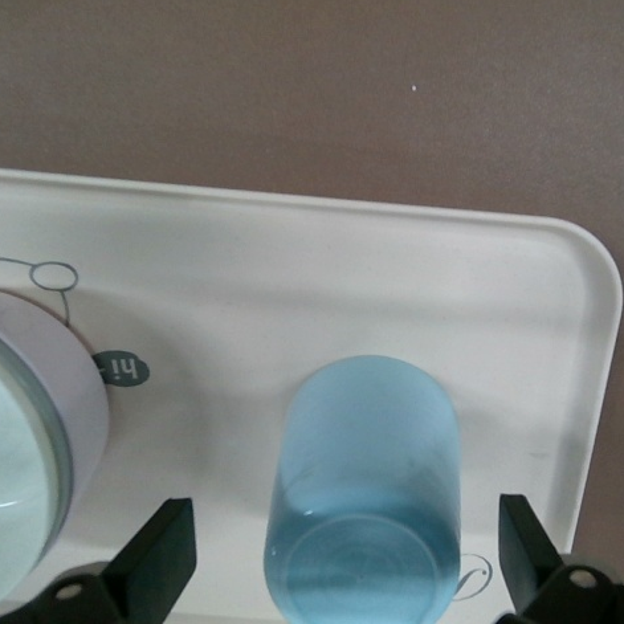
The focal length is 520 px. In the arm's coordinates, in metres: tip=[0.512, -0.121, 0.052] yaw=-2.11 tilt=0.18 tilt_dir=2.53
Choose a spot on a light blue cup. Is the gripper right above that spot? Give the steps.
Light blue cup: at (364, 521)
Where the gripper would land: (349, 505)
Offset right in the image ≈ 0.007 m
Offset up in the image ≈ 0.017 m, ignoring height (the point only appears below the landing spot because of the viewpoint)
Image right, in the arm's axes = (cos(yaw), sin(yaw)) = (cos(-2.11), sin(-2.11)) = (-0.513, -0.858)
Image up, in the arm's axes = (-sin(yaw), cos(yaw)) = (0.858, -0.513)
Move = offset right × image right + offset up × image up = 0.007 × (-0.513, -0.858) + 0.017 × (0.858, -0.513) = (0.011, -0.015) m
Goal = tip + move = (0.512, -0.121) + (0.011, -0.015) = (0.523, -0.136) m
Distance to move = √(0.011² + (-0.015)²) = 0.019 m
Lined up (within 0.02 m)? 0.019 < 0.02, so yes
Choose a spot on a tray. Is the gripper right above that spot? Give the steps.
Tray: at (208, 298)
Where the gripper would land: (349, 505)
Offset right in the image ≈ -0.058 m
Offset up in the image ≈ 0.055 m
Image right, in the arm's axes = (cos(yaw), sin(yaw)) = (cos(-2.11), sin(-2.11)) = (-0.513, -0.858)
Image up, in the arm's axes = (-sin(yaw), cos(yaw)) = (0.858, -0.513)
Move = offset right × image right + offset up × image up = -0.058 × (-0.513, -0.858) + 0.055 × (0.858, -0.513) = (0.077, 0.022) m
Goal = tip + move = (0.512, -0.121) + (0.077, 0.022) = (0.589, -0.099) m
Distance to move = √(0.077² + 0.022²) = 0.080 m
Lined up (within 0.02 m)? 0.080 ≥ 0.02, so no
